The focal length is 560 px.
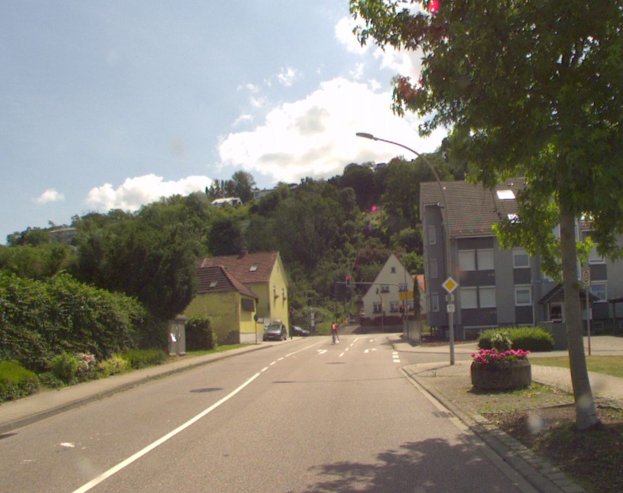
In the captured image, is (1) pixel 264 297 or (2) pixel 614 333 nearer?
(2) pixel 614 333

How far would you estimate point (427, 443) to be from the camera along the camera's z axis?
663 centimetres

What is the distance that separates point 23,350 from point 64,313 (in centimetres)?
219

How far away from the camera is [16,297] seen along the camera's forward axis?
594 inches

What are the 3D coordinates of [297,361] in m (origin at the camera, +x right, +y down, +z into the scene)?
(-0.54, 4.92, 23.72)

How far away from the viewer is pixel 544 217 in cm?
808

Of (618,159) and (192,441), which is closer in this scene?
(618,159)

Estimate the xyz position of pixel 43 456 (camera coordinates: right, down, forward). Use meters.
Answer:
(-3.47, 2.70, 7.15)

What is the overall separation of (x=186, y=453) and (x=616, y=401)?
20.2 ft

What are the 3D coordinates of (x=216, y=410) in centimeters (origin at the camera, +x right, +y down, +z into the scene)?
(-170, 295, 993)

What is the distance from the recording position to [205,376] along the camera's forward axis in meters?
18.4

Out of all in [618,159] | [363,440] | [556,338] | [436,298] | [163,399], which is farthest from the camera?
[436,298]

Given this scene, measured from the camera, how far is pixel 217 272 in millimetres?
52334

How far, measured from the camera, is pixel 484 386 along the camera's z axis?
10.7 metres

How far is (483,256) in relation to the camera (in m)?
39.2

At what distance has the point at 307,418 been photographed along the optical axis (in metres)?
8.72

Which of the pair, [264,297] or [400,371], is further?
[264,297]

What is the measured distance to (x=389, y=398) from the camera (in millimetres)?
10711

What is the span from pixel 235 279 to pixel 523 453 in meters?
48.0

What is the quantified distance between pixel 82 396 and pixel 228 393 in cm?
353

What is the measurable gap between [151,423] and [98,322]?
1176 centimetres

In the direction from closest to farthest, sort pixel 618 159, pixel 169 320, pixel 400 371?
1. pixel 618 159
2. pixel 400 371
3. pixel 169 320

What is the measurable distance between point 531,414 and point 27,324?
13.5 meters
